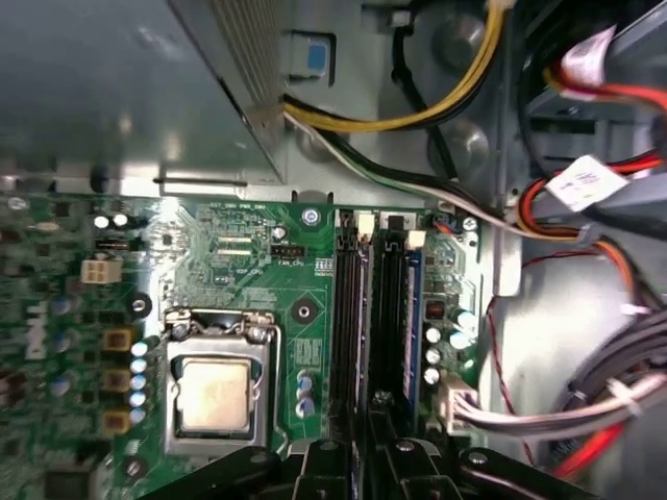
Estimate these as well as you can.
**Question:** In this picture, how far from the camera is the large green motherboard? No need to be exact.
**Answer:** Approximately 185mm.

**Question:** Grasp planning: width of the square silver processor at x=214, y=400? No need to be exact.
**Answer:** Close to 32mm.

